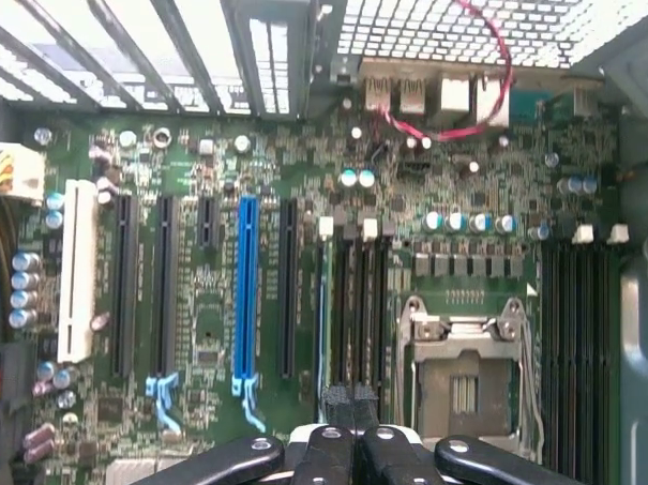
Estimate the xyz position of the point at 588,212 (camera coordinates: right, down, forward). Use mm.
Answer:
(151, -17, 237)

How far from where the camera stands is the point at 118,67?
0.170 meters

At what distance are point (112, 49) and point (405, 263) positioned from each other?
0.164m

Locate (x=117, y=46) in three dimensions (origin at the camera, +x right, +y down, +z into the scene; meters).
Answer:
(-0.074, -0.070, 0.151)

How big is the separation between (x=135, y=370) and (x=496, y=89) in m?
0.229

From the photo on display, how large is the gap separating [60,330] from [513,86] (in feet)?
0.835

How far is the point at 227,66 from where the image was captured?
0.166 m

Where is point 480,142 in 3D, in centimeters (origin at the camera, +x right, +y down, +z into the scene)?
(8.7, -5.5, 23.3)

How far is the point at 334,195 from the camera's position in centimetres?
22.5

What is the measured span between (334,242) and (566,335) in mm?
138

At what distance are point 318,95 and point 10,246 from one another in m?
0.174

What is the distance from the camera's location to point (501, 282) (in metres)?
0.232

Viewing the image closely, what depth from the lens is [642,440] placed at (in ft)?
0.724

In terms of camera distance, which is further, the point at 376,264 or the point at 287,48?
the point at 376,264

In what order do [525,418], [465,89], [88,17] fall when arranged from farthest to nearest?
1. [525,418]
2. [465,89]
3. [88,17]

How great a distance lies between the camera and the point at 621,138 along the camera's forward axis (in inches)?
9.43

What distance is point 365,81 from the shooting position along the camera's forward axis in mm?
213

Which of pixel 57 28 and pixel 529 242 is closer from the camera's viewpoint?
pixel 57 28

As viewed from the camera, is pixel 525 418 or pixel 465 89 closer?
pixel 465 89

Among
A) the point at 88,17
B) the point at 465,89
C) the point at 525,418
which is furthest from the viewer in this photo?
the point at 525,418

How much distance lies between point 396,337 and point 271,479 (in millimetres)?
146

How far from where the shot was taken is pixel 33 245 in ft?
0.700

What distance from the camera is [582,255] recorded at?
0.230 meters
